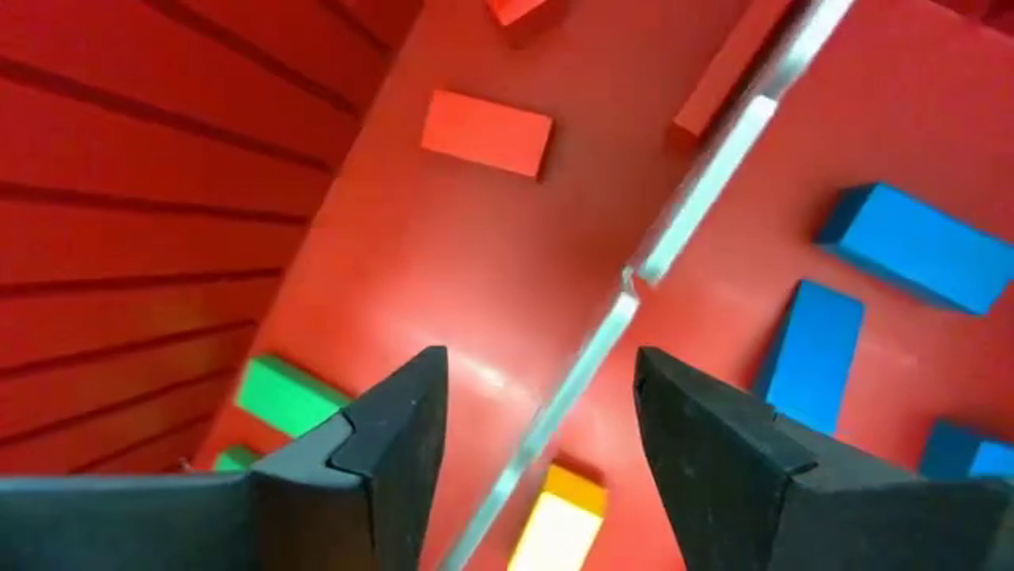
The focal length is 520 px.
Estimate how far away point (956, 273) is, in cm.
20.5
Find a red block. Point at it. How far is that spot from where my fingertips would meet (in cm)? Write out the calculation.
Where the fingertips would meet: at (552, 370), depth ≈ 10.9 cm
Red block: at (487, 130), depth ≈ 24.9 cm
Forward = object depth - fingertip depth = 24.9 - 10.9 = 14.0 cm
Right of the fingertips ≈ -1.8 cm
Down from the fingertips ≈ -9.1 cm
Straight-line distance = √(forward² + right² + down²) = √(14.0² + (-1.8)² + (-9.1)²) = 16.8 cm
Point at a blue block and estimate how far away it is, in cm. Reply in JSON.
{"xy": [811, 352], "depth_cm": 22.6}
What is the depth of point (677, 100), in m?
0.24
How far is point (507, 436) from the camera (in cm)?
27.2
